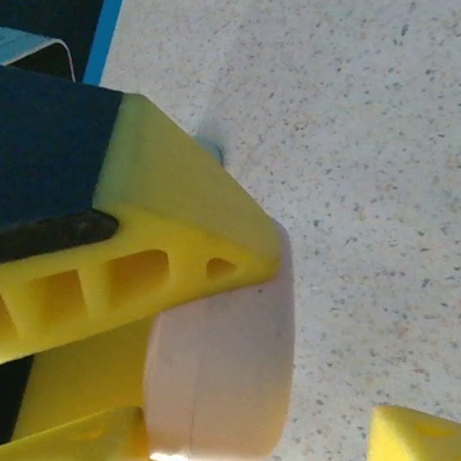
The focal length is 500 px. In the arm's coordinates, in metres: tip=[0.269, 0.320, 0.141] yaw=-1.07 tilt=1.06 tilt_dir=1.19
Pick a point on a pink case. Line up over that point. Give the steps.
Pink case: pixel (221, 371)
Where the gripper would land: (258, 432)
Offset right in the picture ≈ 0.006 m (measured parallel to the ground, though from here the point appears left of the landing spot)
Offset up in the picture ≈ 0.011 m
Picture right, in the arm's axes = (cos(yaw), sin(yaw)) = (cos(-1.07), sin(-1.07)) = (0.480, -0.877)
Picture up, in the arm's axes = (-sin(yaw), cos(yaw)) = (0.877, 0.480)
Move = offset right * picture right + offset up * picture up = 0.006 * (0.480, -0.877) + 0.011 * (0.877, 0.480) = (0.013, 0.000) m
Target = tip + move = (0.269, 0.320) + (0.013, 0.000) = (0.282, 0.320) m
Length of the move = sqrt(0.013^2 + 0.000^2) = 0.013 m
Lined up to begin with (within 0.02 m)? 0.013 < 0.02, so yes
